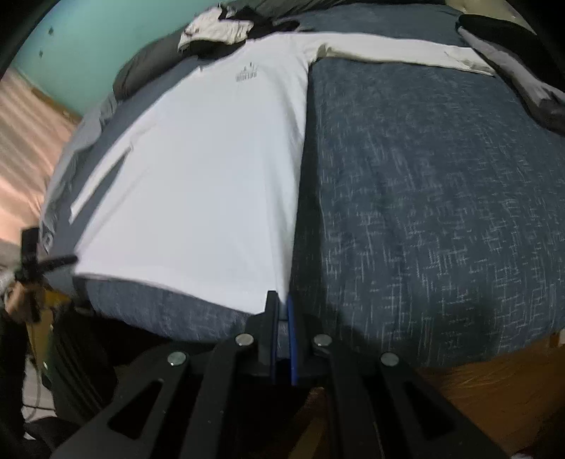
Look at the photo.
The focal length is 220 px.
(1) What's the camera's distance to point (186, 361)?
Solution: Its depth is about 2.5 inches.
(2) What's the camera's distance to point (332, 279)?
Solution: Its depth is about 5.5 inches.
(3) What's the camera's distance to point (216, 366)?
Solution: Its depth is about 2.5 inches.
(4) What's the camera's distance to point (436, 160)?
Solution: Its depth is about 5.3 inches.
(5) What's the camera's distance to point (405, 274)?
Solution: Its depth is about 4.8 inches.
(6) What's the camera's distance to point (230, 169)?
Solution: Its depth is about 8.3 inches.
